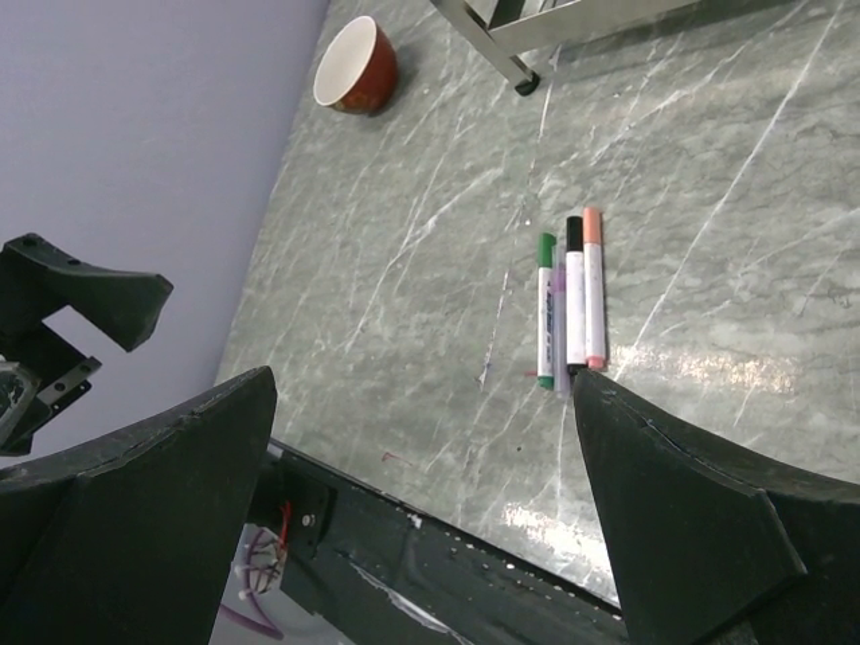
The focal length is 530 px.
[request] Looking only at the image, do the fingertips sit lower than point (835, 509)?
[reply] no
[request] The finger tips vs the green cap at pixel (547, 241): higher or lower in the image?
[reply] lower
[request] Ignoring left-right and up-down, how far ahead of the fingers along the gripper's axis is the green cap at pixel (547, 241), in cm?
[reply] 23.6 cm
